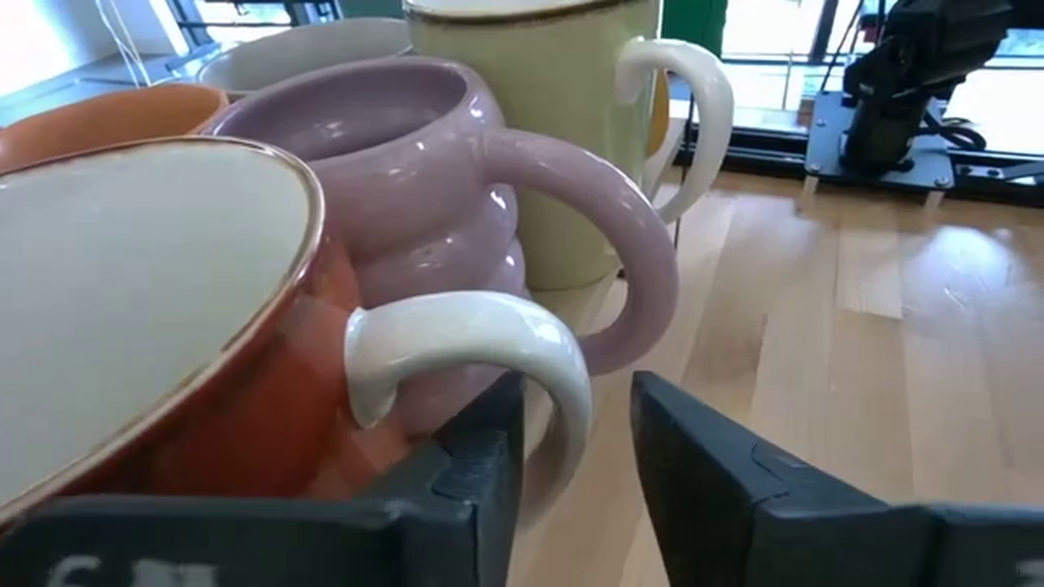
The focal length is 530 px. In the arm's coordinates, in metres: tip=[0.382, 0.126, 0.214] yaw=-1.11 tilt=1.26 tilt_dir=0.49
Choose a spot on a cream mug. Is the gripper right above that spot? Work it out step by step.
Cream mug: at (566, 56)
Spot straight below the gripper: below the picture
Offset right in the picture ≈ 0.006 m
Offset up in the picture ≈ 0.103 m
Picture right, in the arm's axes = (cos(yaw), sin(yaw)) = (cos(-1.11), sin(-1.11)) = (0.445, -0.896)
Picture up, in the arm's axes = (-sin(yaw), cos(yaw)) = (0.896, 0.445)
Move = offset right × picture right + offset up × picture up = 0.006 × (0.445, -0.896) + 0.103 × (0.896, 0.445) = (0.095, 0.040) m
Target = tip + move = (0.382, 0.126) + (0.095, 0.040) = (0.477, 0.166) m
Distance to move = √(0.095² + 0.040²) = 0.103 m
Lined up (within 0.02 m)? 0.103 ≥ 0.02, so no
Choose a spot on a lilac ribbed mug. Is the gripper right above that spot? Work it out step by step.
Lilac ribbed mug: at (389, 123)
Spot straight below the gripper: below the picture
Offset right in the picture ≈ -0.054 m
Offset up in the picture ≈ 0.102 m
Picture right, in the arm's axes = (cos(yaw), sin(yaw)) = (cos(-1.11), sin(-1.11)) = (0.445, -0.896)
Picture up, in the arm's axes = (-sin(yaw), cos(yaw)) = (0.896, 0.445)
Move = offset right × picture right + offset up × picture up = -0.054 × (0.445, -0.896) + 0.102 × (0.896, 0.445) = (0.067, 0.094) m
Target = tip + move = (0.382, 0.126) + (0.067, 0.094) = (0.449, 0.220) m
Distance to move = √(0.067² + 0.094²) = 0.115 m
Lined up (within 0.02 m)? 0.115 ≥ 0.02, so no
